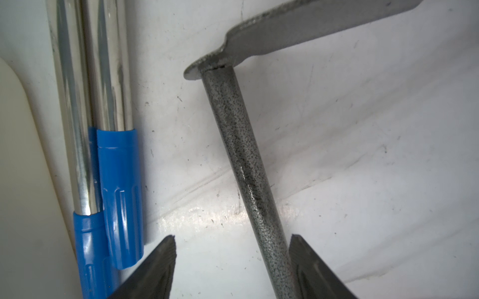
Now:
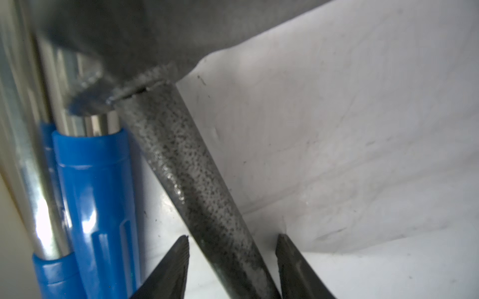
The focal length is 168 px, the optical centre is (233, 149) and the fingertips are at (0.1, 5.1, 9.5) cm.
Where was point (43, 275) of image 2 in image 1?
[79, 226]
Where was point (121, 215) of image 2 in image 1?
[132, 182]
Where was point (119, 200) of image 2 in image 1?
[131, 171]
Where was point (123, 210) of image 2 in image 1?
[133, 178]
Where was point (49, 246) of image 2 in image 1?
[85, 205]
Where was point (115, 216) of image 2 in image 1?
[129, 181]
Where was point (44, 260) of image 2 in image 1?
[80, 215]
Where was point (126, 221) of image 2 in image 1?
[135, 186]
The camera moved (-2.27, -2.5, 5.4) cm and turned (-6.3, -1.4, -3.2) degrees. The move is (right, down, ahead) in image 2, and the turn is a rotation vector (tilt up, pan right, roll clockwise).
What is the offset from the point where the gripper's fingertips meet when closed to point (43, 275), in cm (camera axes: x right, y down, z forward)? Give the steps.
In image 1: (79, 226)
Lens distortion: small
With the camera's turn undone = (79, 226) rotated by (6.3, 1.4, 3.2) degrees = (89, 195)
Shift in y = 195 − 275 = -80 px
Pixels from centre = 195 − 149 = 46 px
Depth = (focal length × move down − pixels from centre × move ahead) ÷ shift = (168 × (-2.5) − 46 × 5.4) ÷ (-80) = (-420 − 248.4) ÷ (-80) = -668.4 ÷ (-80) = 8.4 cm
Right of the camera ≈ -9.6 cm
Down from the camera ≈ 5.9 cm
From the fingertips = (right, down, depth) − fingertips = (-9.6, 5.9, 8.4) − (0.1, 5.1, 9.5) = (-9.7, 0.8, -1.1) cm
Would closing now pinch that exact spot? no
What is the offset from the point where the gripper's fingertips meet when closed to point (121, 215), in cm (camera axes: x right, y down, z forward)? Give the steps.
In image 1: (132, 182)
Lens distortion: small
With the camera's turn undone = (132, 182) rotated by (6.3, 1.4, 3.2) degrees = (138, 157)
Shift in y = 157 − 215 = -58 px
Pixels from centre = 157 − 149 = 8 px
Depth = (focal length × move down − pixels from centre × move ahead) ÷ shift = (168 × (-2.5) − 8 × 5.4) ÷ (-58) = (-420 − 43.2) ÷ (-58) = -463.2 ÷ (-58) = 8.0 cm
Right of the camera ≈ -5.3 cm
Down from the camera ≈ 2.9 cm
From the fingertips = (right, down, depth) − fingertips = (-5.3, 2.9, 8.0) − (0.1, 5.1, 9.5) = (-5.4, -2.2, -1.5) cm
Would closing now pinch that exact spot? no
